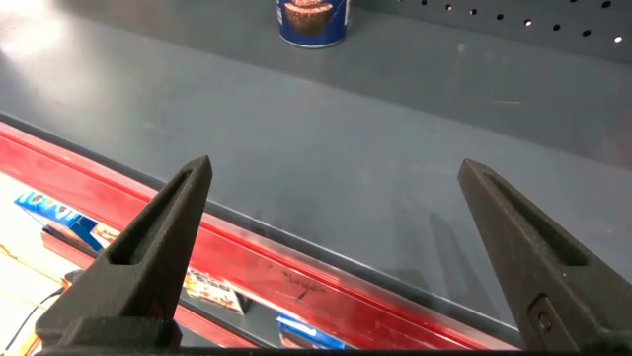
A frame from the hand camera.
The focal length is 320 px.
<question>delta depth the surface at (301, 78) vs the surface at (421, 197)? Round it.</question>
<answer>Looks like 0.07 meters.</answer>
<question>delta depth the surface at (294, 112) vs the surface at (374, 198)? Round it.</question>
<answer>Looks like 0.04 meters.</answer>
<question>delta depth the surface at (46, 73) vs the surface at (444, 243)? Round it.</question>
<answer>Looks like 0.08 meters.</answer>
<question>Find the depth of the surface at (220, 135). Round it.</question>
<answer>About 0.22 meters from the camera.</answer>
